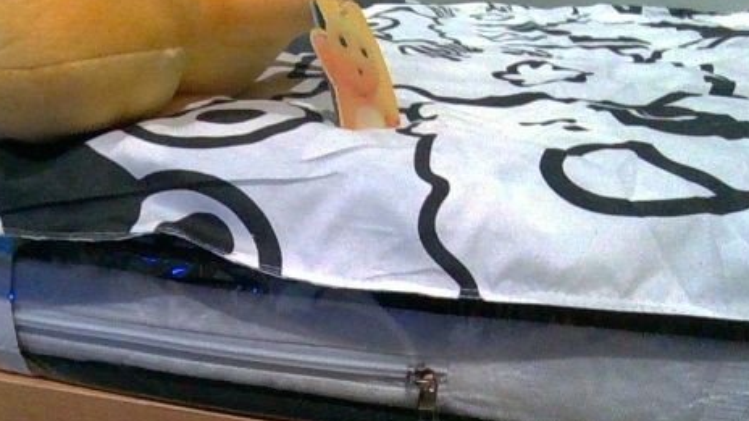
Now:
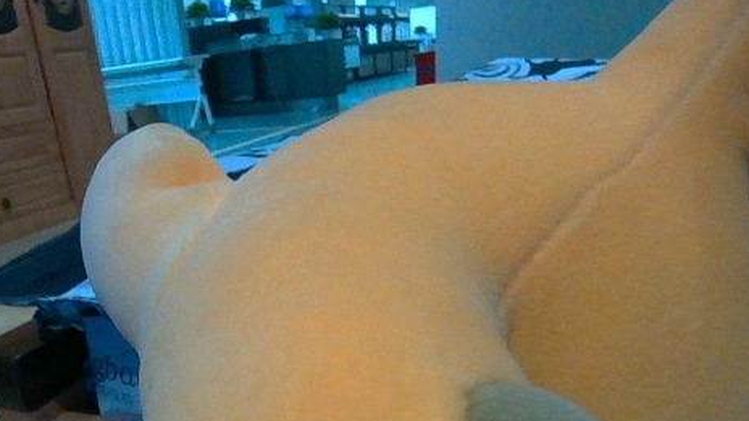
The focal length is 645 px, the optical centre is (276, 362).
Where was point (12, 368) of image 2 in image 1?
out of view
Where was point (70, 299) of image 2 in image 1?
out of view
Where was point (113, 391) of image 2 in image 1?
out of view
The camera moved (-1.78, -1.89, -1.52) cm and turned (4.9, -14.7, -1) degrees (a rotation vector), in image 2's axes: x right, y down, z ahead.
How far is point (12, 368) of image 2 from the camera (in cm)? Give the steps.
Match in image 1: out of view, so can't triangulate
Depth ~ 42.8 cm
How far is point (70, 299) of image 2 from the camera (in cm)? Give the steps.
Match in image 1: out of view, so can't triangulate
Depth ~ 35.5 cm
